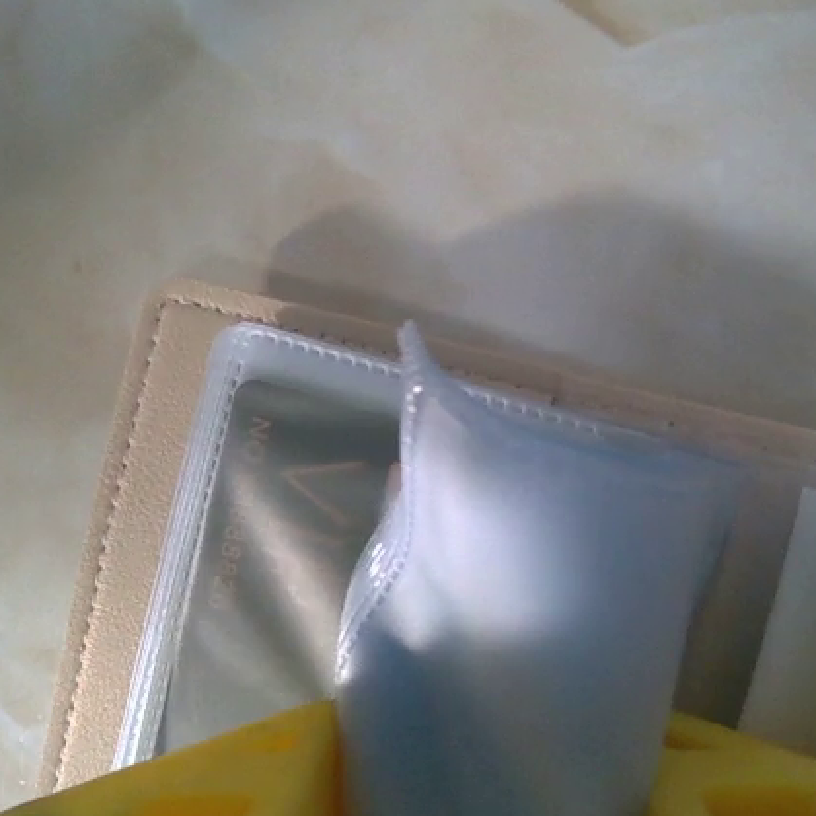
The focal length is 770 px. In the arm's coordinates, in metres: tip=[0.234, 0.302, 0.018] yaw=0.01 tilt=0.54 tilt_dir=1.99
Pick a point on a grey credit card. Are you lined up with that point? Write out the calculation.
Grey credit card: pixel (267, 563)
Going straight down, the gripper lands at: (476, 741)
Offset right in the picture ≈ -0.033 m
Offset up in the picture ≈ 0.020 m
Picture right, in the arm's axes = (cos(yaw), sin(yaw)) = (cos(0.01), sin(0.01)) = (1.000, 0.010)
Picture up, in the arm's axes = (-sin(yaw), cos(yaw)) = (-0.010, 1.000)
Move = offset right × picture right + offset up × picture up = -0.033 × (1.000, 0.010) + 0.020 × (-0.010, 1.000) = (-0.033, 0.020) m
Target = tip + move = (0.234, 0.302) + (-0.033, 0.020) = (0.201, 0.322) m
Distance to move = √((-0.033)² + 0.020²) = 0.039 m
Lined up (within 0.02 m)? 0.039 ≥ 0.02, so no
